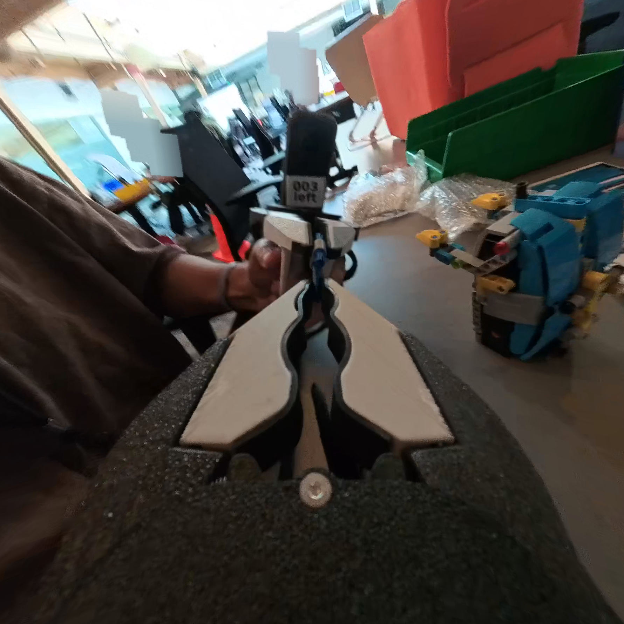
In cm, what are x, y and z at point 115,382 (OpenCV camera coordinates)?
(-22.8, 8.2, 33.6)

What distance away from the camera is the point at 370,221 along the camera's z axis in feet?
1.617

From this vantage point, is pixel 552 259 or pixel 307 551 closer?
pixel 307 551

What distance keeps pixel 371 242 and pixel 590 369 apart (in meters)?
0.315

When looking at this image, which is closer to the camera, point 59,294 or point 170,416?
point 170,416

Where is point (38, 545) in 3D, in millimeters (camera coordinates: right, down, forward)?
(-192, 164, 204)

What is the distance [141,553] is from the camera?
0.045 m

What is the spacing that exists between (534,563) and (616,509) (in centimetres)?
17.5

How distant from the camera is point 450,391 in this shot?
7.5 cm

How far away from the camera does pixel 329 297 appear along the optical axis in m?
0.120

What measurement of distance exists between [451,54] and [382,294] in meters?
0.496

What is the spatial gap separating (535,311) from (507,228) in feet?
0.187

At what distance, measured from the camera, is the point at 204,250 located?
3.046 m

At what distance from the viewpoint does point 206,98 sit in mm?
4881

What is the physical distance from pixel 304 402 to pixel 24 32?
6.797m

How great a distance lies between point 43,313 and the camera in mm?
282

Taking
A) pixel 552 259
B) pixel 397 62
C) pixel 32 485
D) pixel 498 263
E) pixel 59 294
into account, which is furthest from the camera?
pixel 397 62

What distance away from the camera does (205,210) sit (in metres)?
3.517

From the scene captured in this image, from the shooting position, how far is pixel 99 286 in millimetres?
342

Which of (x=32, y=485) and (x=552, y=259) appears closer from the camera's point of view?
(x=552, y=259)

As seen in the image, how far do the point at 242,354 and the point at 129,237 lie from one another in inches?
16.38

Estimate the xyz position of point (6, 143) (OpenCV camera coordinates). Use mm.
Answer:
(-4315, -2391, 4100)

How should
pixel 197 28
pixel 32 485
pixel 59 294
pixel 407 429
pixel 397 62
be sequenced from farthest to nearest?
pixel 197 28, pixel 397 62, pixel 59 294, pixel 32 485, pixel 407 429
